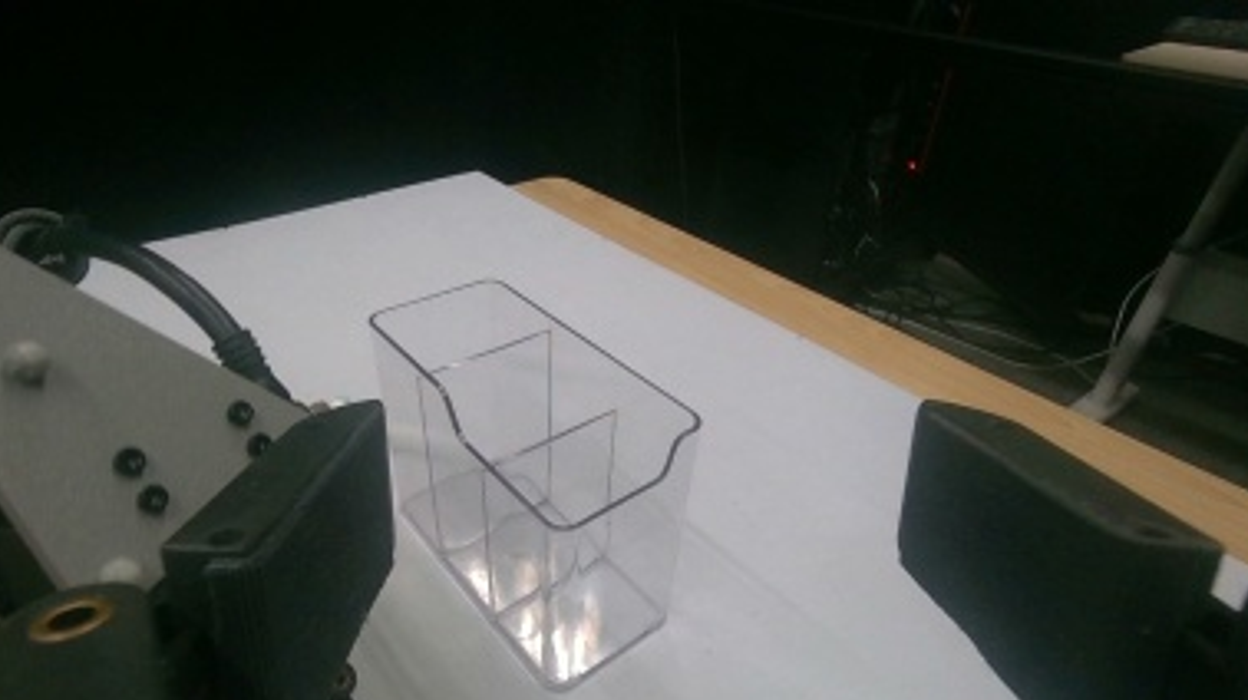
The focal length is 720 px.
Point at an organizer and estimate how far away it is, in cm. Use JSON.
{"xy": [543, 444], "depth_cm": 25.2}
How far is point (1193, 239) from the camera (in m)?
1.333
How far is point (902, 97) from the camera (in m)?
1.927
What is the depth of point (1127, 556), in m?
0.063
